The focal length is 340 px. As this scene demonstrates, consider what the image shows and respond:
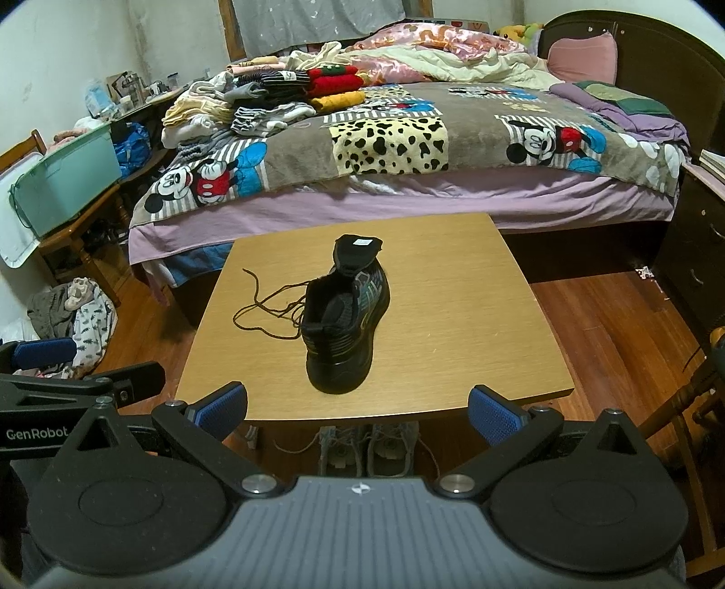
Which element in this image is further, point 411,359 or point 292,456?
point 292,456

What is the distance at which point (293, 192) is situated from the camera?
0.813 metres

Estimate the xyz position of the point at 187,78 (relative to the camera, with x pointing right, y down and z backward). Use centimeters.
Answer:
(-134.5, -180.7, -196.7)

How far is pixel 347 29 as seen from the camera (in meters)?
1.777

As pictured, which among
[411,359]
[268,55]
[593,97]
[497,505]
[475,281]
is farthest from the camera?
[268,55]

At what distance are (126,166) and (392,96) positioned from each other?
4.182 ft

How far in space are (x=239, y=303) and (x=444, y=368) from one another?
0.406 m

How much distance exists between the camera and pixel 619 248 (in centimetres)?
105.6

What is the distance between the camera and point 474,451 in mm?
680

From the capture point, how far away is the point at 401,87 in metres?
1.217

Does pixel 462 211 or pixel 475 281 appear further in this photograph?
pixel 462 211

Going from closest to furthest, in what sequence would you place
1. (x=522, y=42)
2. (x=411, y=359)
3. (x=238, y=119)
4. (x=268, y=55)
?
(x=411, y=359) < (x=238, y=119) < (x=522, y=42) < (x=268, y=55)

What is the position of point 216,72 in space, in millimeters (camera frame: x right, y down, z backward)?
(-1084, -1799, -1973)

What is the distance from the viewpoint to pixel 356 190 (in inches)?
32.42

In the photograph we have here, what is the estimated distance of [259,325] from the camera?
588 mm

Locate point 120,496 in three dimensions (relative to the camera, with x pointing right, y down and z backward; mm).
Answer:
(-43, 35, -43)

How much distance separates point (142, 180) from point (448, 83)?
150.5cm

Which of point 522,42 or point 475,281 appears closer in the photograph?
point 475,281

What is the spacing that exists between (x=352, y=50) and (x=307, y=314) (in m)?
1.745

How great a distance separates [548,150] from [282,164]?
71.2cm

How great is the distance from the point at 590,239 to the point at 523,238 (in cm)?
35.5

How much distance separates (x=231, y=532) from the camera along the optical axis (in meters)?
0.042

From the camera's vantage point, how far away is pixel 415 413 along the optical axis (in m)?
0.439
